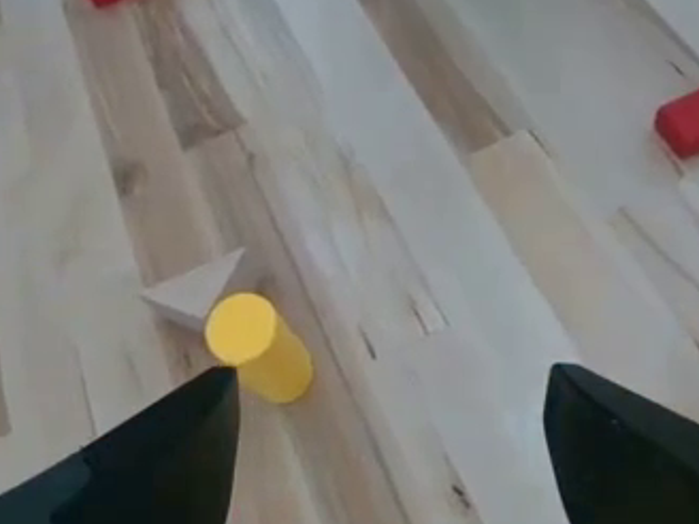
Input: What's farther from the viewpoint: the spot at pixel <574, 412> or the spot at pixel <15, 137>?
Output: The spot at pixel <15, 137>, it's more distant.
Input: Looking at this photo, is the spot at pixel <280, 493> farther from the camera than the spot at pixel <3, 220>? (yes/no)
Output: no
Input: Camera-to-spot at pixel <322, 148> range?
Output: Close to 38.0 cm.
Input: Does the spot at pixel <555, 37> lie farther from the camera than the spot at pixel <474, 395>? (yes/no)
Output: yes
